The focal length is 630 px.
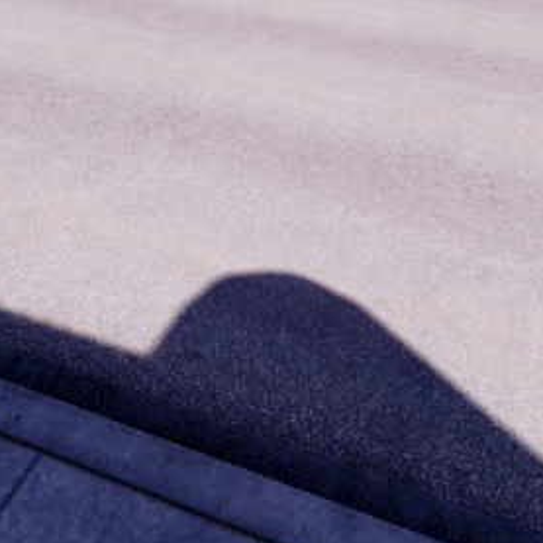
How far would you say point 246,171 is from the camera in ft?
21.0

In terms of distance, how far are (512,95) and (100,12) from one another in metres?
6.45

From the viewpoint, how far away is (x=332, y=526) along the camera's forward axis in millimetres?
3311

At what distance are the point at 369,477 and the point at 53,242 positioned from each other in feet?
10.3

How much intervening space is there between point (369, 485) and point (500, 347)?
1.68 m

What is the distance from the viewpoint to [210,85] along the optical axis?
798 cm

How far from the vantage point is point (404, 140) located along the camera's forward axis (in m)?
7.26

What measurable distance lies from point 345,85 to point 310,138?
1676 millimetres

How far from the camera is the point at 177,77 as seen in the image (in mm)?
8089

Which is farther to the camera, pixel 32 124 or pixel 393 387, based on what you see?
pixel 32 124

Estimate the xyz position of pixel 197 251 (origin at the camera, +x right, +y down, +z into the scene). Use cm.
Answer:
(-66, -18, 532)

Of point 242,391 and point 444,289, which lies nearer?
point 242,391

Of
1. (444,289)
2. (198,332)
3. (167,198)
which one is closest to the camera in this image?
(198,332)

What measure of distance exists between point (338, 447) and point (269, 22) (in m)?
8.02

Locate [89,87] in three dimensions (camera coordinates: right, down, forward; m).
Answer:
(-2.34, -2.36, 7.62)

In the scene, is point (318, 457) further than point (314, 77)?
No

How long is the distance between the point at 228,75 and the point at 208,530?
641cm

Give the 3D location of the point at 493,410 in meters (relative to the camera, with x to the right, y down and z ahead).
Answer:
(1.41, 0.88, 4.39)

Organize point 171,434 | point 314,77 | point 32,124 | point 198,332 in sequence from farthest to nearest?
point 314,77 → point 32,124 → point 198,332 → point 171,434

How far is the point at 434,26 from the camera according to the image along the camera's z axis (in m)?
10.5

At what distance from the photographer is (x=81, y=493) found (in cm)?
327

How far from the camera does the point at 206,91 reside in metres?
7.83

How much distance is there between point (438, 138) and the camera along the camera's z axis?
24.2ft
